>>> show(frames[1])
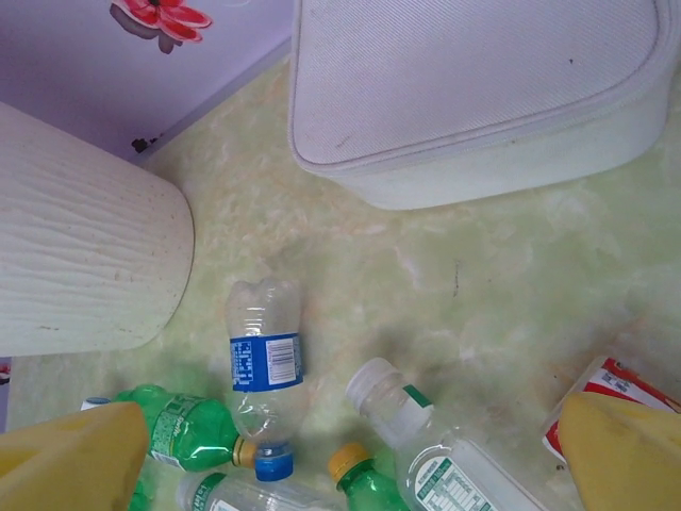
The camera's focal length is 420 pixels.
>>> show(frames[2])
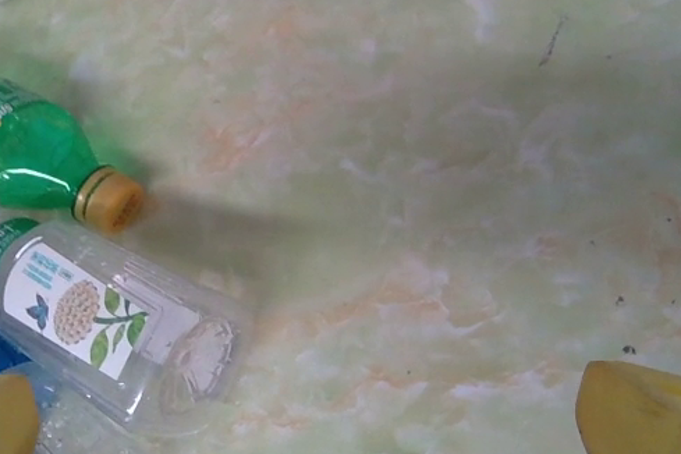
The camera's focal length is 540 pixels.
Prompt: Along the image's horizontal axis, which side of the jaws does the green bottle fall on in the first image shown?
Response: left

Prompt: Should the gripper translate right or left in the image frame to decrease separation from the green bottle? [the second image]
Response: left

